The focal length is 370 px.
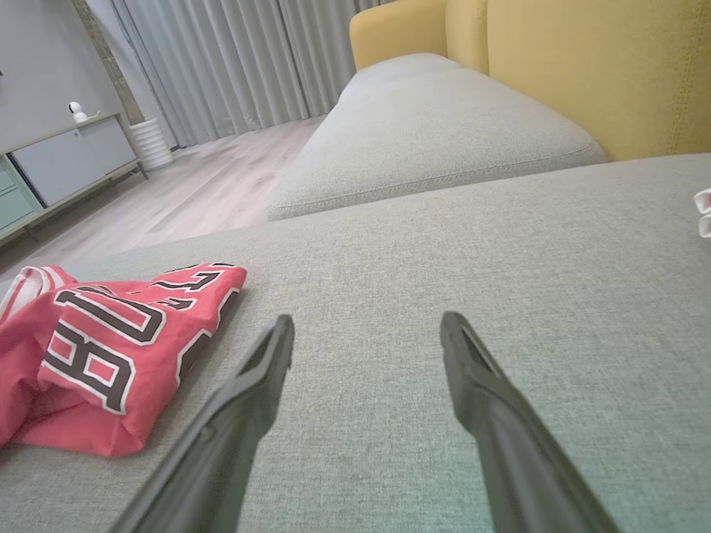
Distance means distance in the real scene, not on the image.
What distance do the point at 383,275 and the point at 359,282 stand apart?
0.02 metres

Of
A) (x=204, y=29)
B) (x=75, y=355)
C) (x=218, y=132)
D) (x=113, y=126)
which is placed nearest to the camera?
(x=75, y=355)

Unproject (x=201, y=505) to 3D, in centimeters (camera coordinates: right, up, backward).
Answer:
(-2.5, -3.9, -5.7)

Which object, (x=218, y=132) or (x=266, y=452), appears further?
(x=218, y=132)

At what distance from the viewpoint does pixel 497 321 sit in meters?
0.20

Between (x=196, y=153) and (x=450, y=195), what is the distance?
135.16 inches

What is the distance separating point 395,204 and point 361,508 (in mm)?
304

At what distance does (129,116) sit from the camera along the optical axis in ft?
9.93

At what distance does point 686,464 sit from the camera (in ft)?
0.41

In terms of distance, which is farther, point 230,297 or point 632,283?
point 230,297

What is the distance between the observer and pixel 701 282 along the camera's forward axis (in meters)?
0.20

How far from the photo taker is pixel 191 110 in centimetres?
366.9

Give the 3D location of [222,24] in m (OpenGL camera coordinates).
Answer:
(-1.132, 2.064, -3.260)

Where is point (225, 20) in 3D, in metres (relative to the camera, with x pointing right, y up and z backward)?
(-1.099, 2.082, -3.239)

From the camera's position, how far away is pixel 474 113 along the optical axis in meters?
0.70

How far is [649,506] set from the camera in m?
0.12

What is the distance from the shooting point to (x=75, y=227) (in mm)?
2186

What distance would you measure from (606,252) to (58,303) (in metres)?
0.33

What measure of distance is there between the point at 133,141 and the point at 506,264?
3.28 metres

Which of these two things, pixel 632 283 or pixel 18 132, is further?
pixel 18 132

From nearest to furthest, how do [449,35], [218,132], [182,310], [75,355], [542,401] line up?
[542,401] < [75,355] < [182,310] < [449,35] < [218,132]

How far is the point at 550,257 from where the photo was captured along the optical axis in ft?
0.79

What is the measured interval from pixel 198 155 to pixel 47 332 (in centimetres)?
341.1
